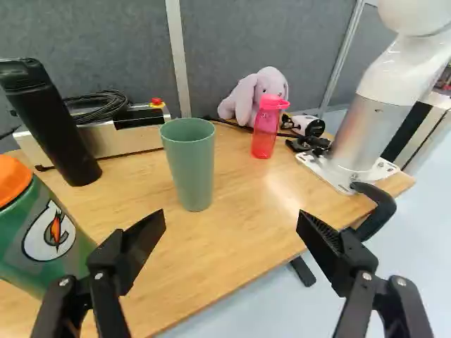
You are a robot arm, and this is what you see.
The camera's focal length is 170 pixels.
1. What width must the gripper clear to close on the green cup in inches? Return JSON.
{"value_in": 2.8}
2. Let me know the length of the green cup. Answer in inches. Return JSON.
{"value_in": 6.9}
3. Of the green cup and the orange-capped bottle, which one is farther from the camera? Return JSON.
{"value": "green cup"}
